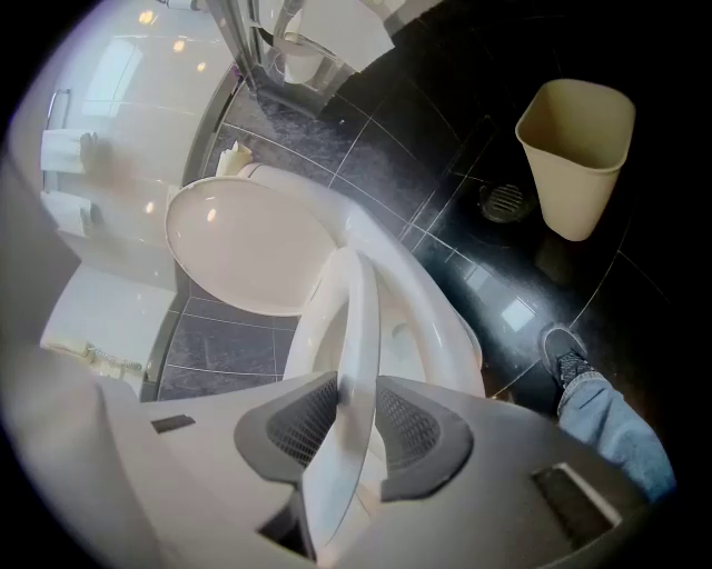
sensor-to-pixel (474,277) distance	494mm
sensor-to-pixel (389,141) distance	482mm
sensor-to-pixel (349,207) distance	426mm
sensor-to-pixel (332,140) distance	435mm
sensor-to-pixel (493,275) distance	443mm
sensor-to-pixel (467,255) distance	522mm
pixel (506,265) z distance from camera	413mm
